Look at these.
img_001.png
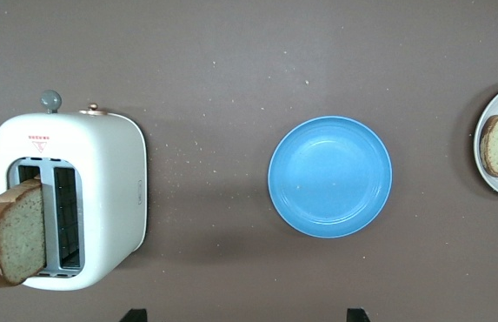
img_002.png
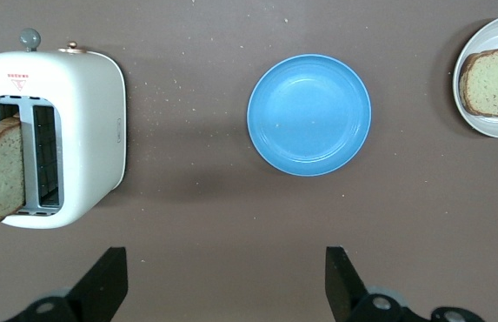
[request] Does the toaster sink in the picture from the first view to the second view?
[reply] no
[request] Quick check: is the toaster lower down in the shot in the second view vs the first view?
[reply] no
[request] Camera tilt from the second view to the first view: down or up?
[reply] up
